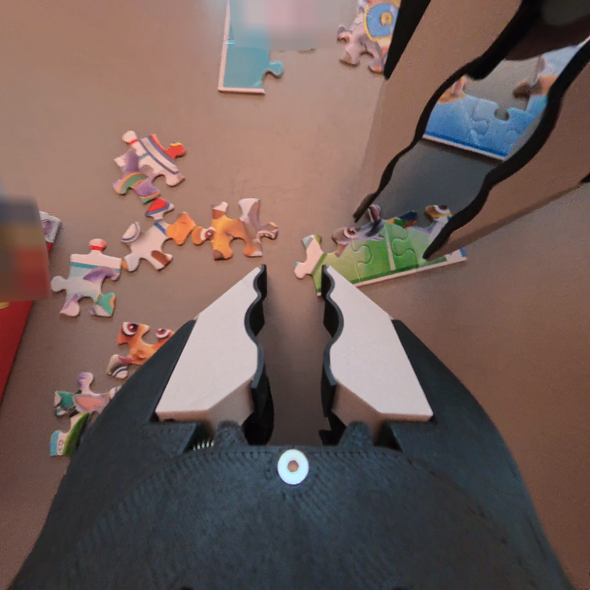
[INFO] point x=58, y=404 distance from viewpoint: 15.4 centimetres.
[INFO] distance from point x=470, y=399 to point x=396, y=294: 10.0 centimetres.
[INFO] spatial distance point x=58, y=404 to point x=84, y=315: 5.7 centimetres.
[INFO] point x=396, y=294 depth estimate: 15.9 centimetres.
[INFO] sensor-to-point x=470, y=399 distance: 6.5 centimetres.
[INFO] point x=62, y=416 observed depth: 15.4 centimetres.
[INFO] measured depth of point x=560, y=156: 8.6 centimetres.
[INFO] sensor-to-point x=84, y=315 distance: 16.0 centimetres.
